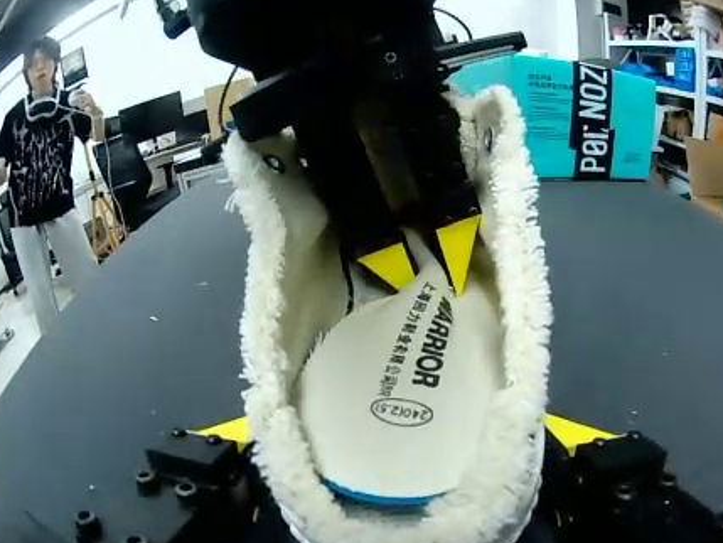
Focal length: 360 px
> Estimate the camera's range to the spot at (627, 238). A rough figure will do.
22 cm
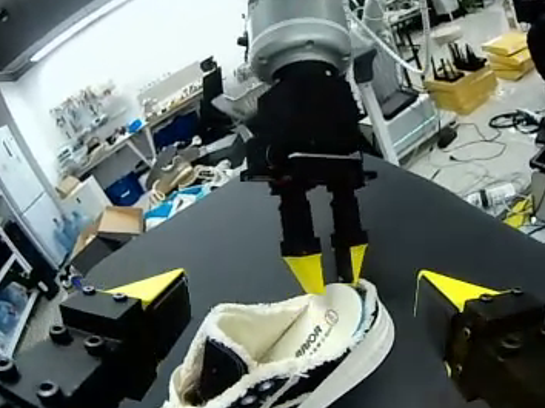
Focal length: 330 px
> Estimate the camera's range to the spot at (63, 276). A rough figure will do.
172 cm
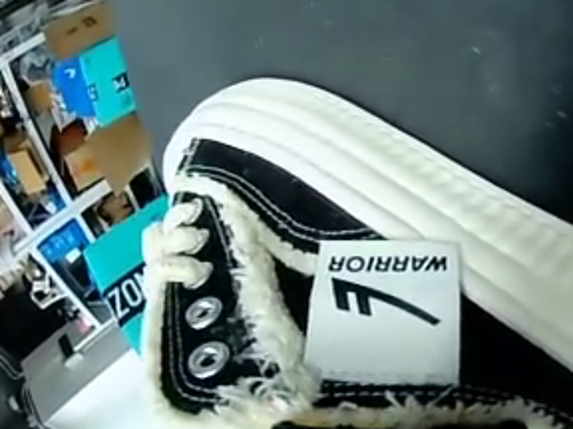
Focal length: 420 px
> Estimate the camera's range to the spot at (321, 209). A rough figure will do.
12 cm
